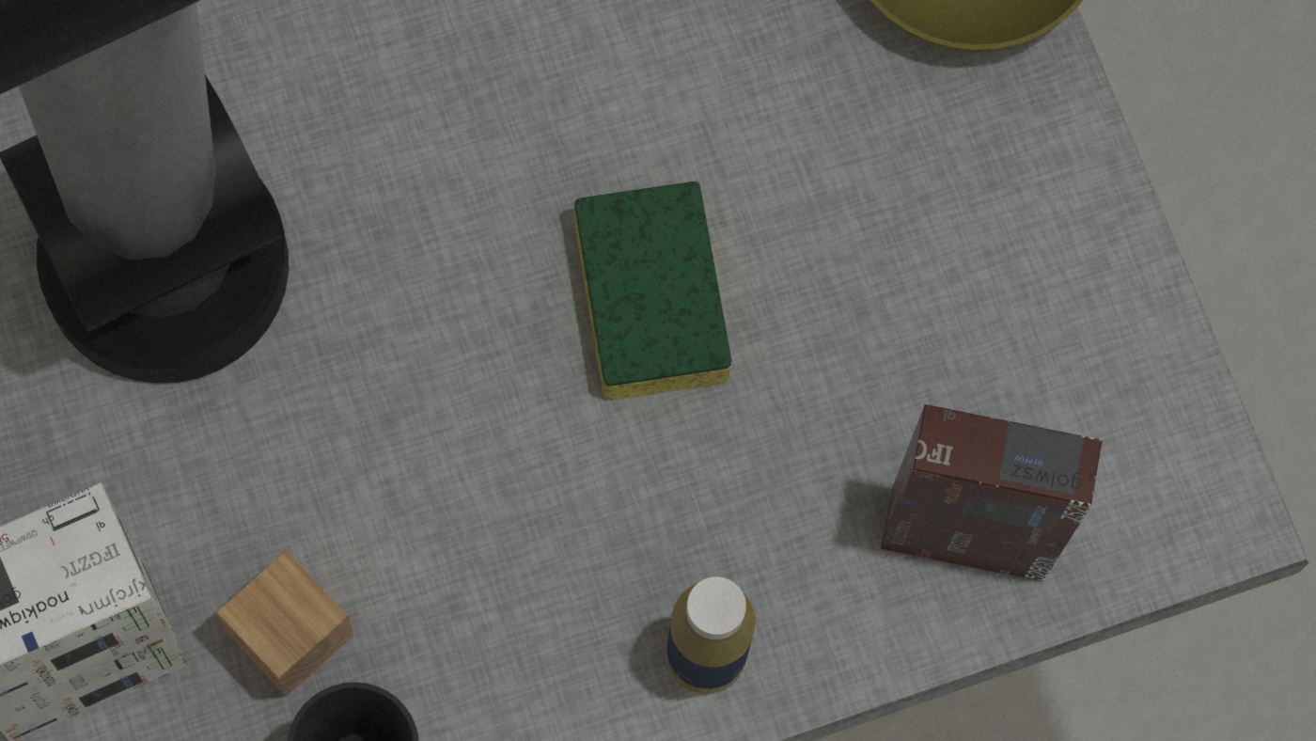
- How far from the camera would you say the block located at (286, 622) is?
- ~1.70 metres.
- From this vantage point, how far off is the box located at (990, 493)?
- ~1.63 metres.
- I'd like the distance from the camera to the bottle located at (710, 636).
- ~1.64 metres.
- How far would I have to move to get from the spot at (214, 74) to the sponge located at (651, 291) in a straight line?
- ~0.29 metres.
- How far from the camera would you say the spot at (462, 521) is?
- ~1.77 metres.
